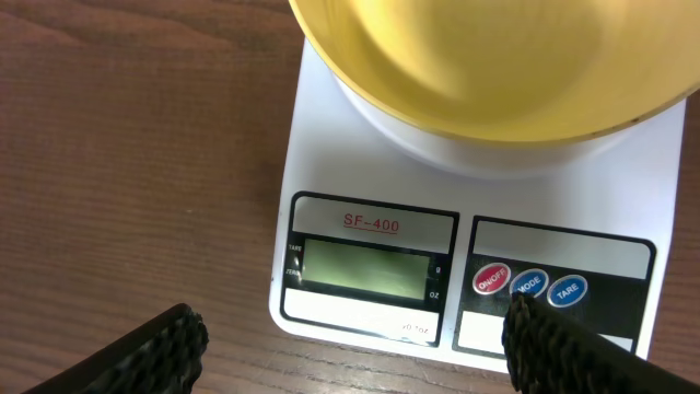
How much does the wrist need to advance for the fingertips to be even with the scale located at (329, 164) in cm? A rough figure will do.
7
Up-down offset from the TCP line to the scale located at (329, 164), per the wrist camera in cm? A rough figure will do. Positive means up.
2
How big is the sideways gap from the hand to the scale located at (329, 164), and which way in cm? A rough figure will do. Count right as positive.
-1
